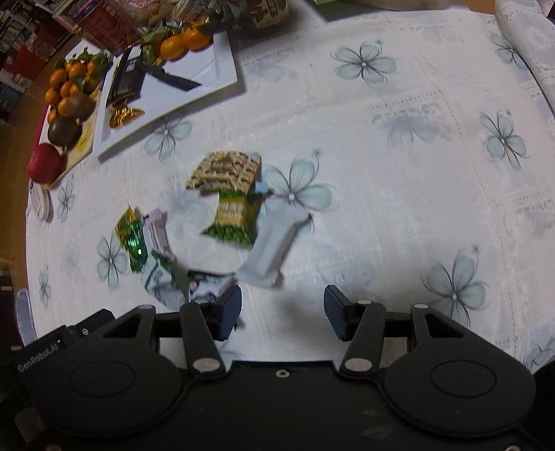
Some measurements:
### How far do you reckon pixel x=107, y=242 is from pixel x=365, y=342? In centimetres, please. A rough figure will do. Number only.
35

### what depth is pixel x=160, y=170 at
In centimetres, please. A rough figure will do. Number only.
29

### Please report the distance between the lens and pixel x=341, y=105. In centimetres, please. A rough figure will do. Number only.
25

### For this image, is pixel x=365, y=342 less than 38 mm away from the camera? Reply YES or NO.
NO

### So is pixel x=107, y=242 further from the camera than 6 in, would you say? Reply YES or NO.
YES

